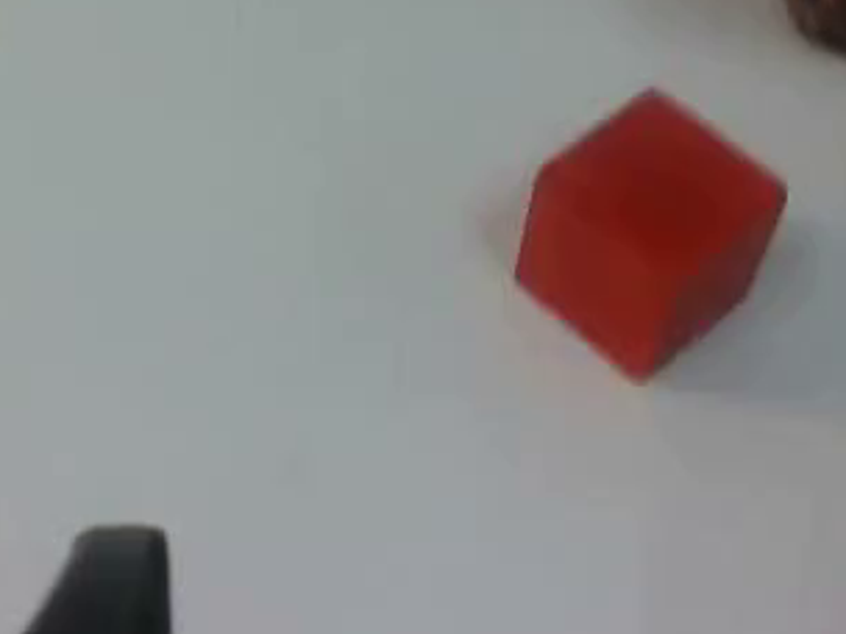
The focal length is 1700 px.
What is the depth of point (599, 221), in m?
0.455
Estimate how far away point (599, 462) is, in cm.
45.9
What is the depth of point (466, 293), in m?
0.495
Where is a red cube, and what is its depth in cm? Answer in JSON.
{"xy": [652, 232], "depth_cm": 45.2}
